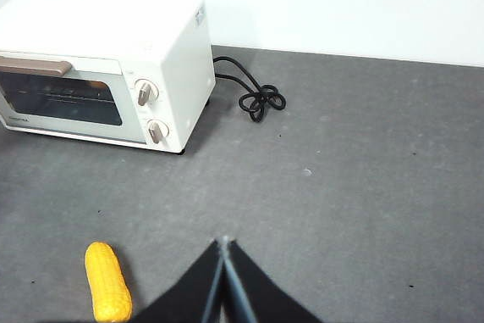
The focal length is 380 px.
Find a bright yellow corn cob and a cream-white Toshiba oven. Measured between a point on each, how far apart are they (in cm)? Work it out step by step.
Bright yellow corn cob: pixel (112, 299), depth ≈ 47.4 cm
Cream-white Toshiba oven: pixel (112, 68), depth ≈ 55.7 cm
Offset in the image plane ≈ 31.1 cm
Depth offset = 55.7 − 47.4 = 8.3 cm
Straight-line distance = √(offset in the image plane² + depth offset²) = √(31.1² + 8.3²) = 32.2 cm
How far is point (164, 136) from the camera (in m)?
0.631
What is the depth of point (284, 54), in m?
0.901
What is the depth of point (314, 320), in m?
0.085
